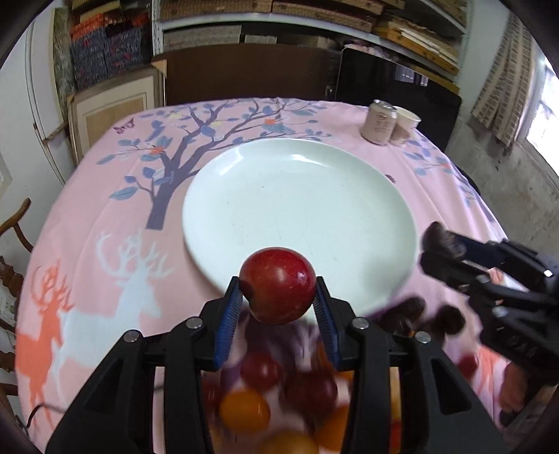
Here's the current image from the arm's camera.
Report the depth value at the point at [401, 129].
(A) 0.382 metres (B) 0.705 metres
(A) 0.382 metres
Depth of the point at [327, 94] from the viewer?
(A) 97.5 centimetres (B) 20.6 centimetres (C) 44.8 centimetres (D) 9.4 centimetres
(A) 97.5 centimetres
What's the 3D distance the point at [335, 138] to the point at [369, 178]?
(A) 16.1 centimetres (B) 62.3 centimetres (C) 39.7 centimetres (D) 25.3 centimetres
(A) 16.1 centimetres
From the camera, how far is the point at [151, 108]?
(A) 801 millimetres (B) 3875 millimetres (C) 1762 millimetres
(A) 801 millimetres
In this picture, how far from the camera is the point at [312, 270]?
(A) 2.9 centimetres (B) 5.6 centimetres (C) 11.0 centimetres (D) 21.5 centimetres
(C) 11.0 centimetres
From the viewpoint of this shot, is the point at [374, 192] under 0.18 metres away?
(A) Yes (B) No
(B) No
